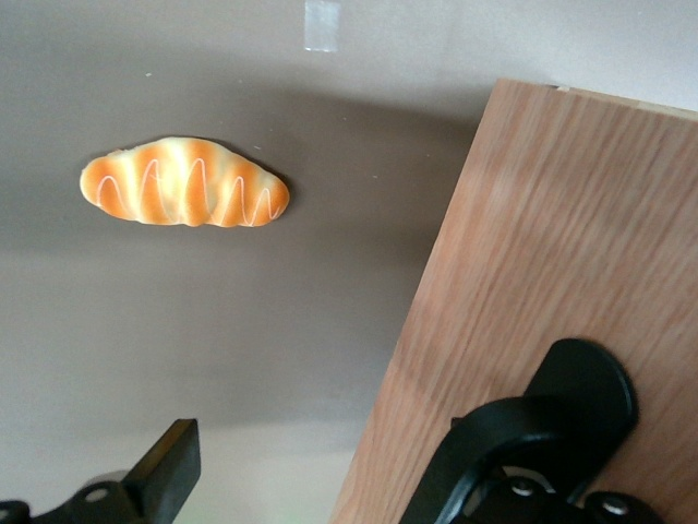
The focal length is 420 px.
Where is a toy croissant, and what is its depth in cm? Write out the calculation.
Location: (185, 181)
Edge pixels: (183, 224), (186, 137)
Apparent span = √((186 − 183)² + (224 − 137)²) = 87 px
Actual span ≈ 5.8 cm
Depth = focal length × actual span / apparent span = 420 × 5.8 / 87 = 28.0 cm
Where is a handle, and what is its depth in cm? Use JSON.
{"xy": [578, 382], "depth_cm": 11.8}
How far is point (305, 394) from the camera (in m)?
0.45
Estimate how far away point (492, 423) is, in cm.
12.1
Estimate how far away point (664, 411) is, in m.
0.10
